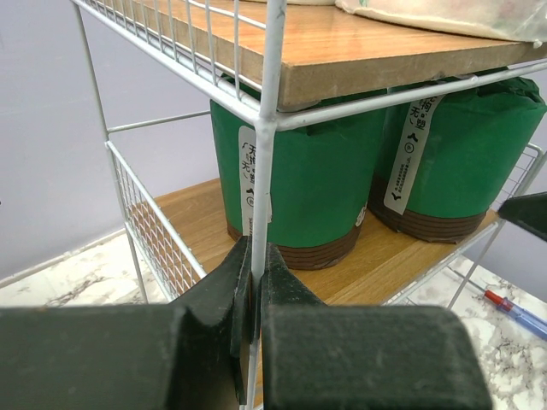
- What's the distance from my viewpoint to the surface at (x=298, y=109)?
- around 3 inches
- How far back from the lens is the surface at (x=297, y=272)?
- around 10 inches
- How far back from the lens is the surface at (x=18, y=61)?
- around 16 inches
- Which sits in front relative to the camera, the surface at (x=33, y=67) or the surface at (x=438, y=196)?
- the surface at (x=438, y=196)
